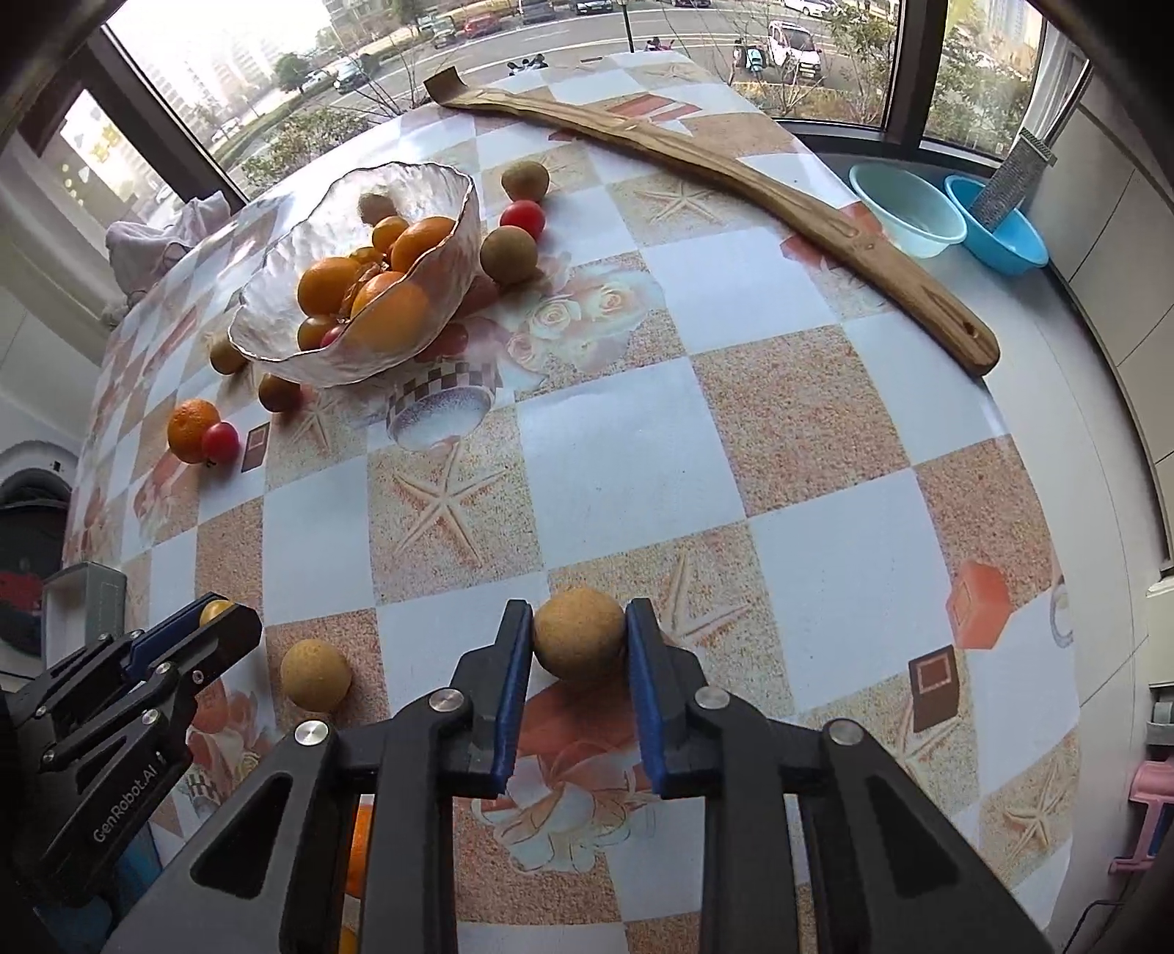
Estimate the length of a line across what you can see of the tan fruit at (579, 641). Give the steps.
Physical span ≈ 2.4 cm
Edge pixels: (579, 587), (579, 679)
Span in the image = 679 − 587 = 92 px
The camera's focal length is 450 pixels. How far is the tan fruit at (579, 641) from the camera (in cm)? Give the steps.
Distance = focal length × physical span / span in the image = 450 × 2.4 / 92 = 11.7 cm
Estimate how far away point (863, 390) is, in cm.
13.8
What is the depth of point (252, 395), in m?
0.207
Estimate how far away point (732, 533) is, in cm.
13.5
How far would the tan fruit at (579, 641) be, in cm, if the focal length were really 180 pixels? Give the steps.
Distance = focal length × physical span / span in the image = 180 × 2.4 / 92 = 4.7 cm
